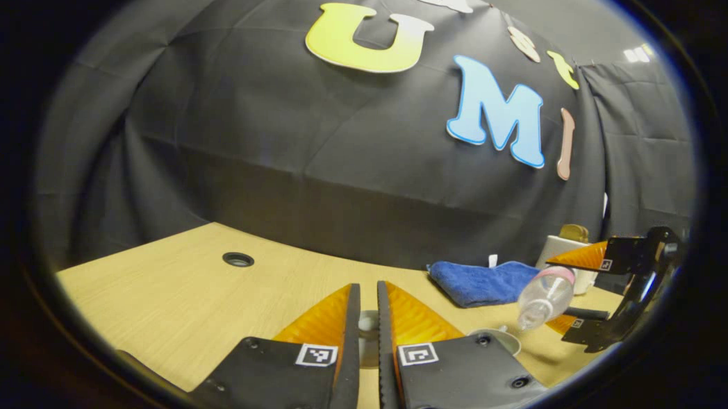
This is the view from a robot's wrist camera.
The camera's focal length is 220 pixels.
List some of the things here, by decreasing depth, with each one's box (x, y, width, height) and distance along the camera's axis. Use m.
1. blue letter M: [447, 55, 98, 113]; 0.538 m
2. yellow letter U: [306, 3, 128, 70]; 0.465 m
3. blue towel: [427, 261, 112, 47]; 0.368 m

